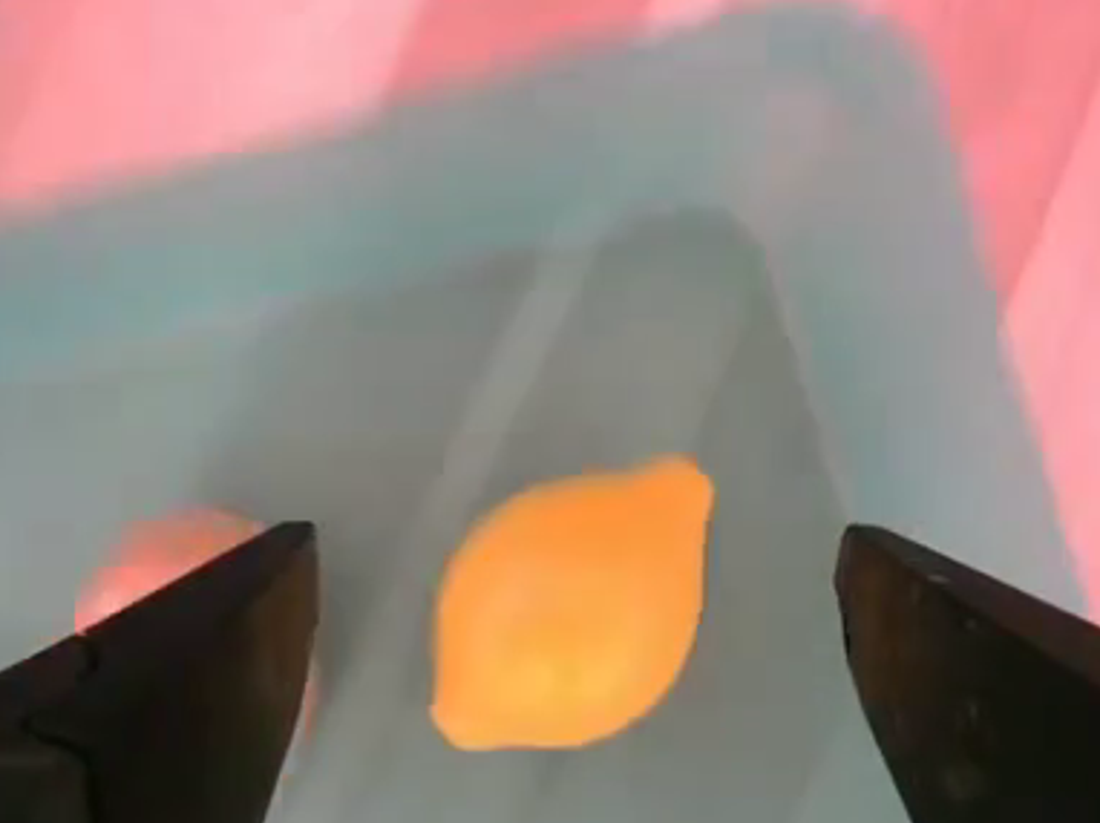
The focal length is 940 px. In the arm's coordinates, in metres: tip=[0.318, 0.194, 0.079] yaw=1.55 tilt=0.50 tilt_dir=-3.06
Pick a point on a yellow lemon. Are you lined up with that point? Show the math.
Yellow lemon: pixel (571, 605)
Going straight down, the gripper lands at: (577, 560)
Error right in the picture ≈ -0.002 m
Error up in the picture ≈ -0.007 m
Picture right, in the arm's axes = (cos(yaw), sin(yaw)) = (cos(1.55), sin(1.55)) = (0.021, 1.000)
Picture up, in the arm's axes = (-sin(yaw), cos(yaw)) = (-1.000, 0.021)
Move = error right * picture right + error up * picture up = -0.002 * (0.021, 1.000) + (-0.007) * (-1.000, 0.021) = (0.007, -0.002) m
Target = tip + move = (0.318, 0.194) + (0.007, -0.002) = (0.325, 0.192) m
Length of the move = sqrt(0.007^2 + (-0.002)^2) = 0.007 m
Lined up (within 0.02 m)? 0.007 < 0.02, so yes
